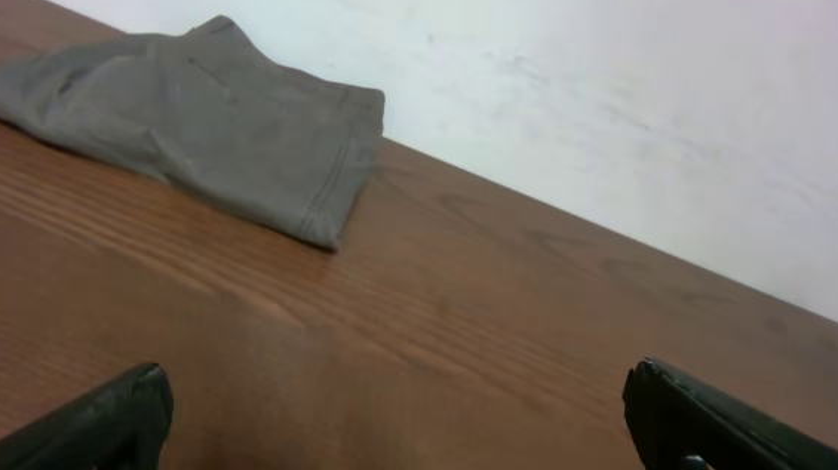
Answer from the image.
Is the grey fabric at pixel [180, 108] positioned less than 80 cm from the arm's fingertips? Write 1 for yes and 0 for no.
1
